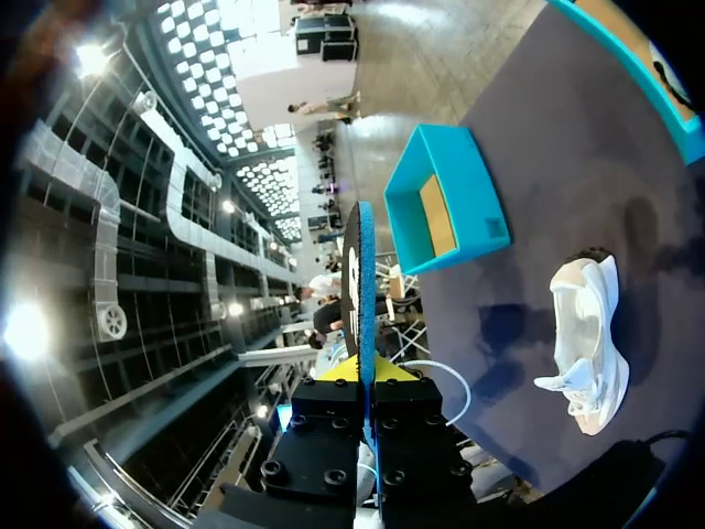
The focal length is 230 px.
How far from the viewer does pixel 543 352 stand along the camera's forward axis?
346 millimetres

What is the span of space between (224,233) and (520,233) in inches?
289.31

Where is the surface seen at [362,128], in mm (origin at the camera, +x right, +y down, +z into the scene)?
(-109, -2995, 4224)

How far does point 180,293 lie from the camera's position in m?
4.158

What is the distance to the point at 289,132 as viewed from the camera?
19.781 feet

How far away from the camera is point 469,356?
64.0 centimetres

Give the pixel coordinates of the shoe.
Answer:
[589, 342]

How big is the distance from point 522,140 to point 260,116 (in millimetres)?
6468

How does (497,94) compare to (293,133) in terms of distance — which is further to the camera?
(293,133)

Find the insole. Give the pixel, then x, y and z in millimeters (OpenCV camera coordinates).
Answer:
(362, 274), at (-2, 2, 94)

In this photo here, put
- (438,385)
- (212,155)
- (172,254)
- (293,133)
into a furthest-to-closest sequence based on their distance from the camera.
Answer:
1. (293,133)
2. (212,155)
3. (172,254)
4. (438,385)

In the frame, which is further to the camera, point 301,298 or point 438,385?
point 301,298

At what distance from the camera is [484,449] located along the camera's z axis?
53.2 centimetres

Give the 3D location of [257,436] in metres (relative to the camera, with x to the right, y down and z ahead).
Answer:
(-3.320, 4.967, 5.040)

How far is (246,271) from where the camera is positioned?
694.0 cm

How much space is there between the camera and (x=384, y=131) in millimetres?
3124

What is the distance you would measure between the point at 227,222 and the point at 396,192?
6883mm

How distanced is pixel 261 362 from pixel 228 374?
1180 mm

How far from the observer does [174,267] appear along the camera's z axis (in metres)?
3.963
